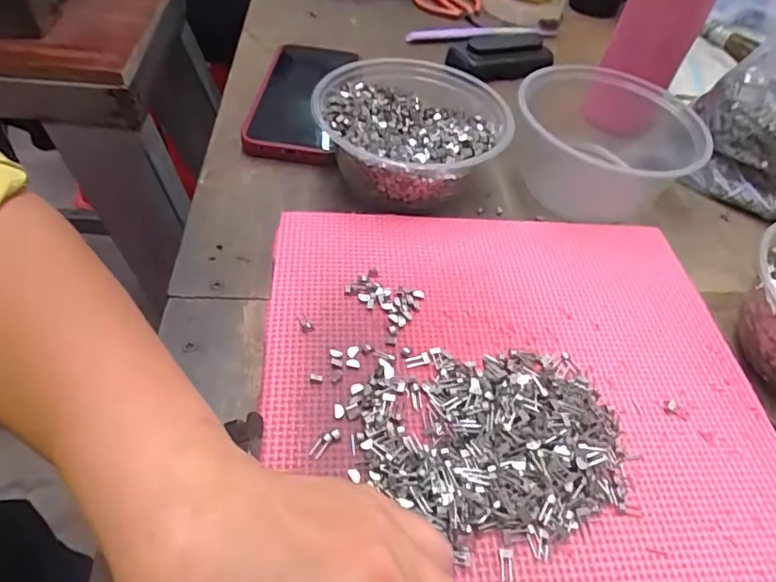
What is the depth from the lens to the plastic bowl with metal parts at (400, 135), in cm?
38.2
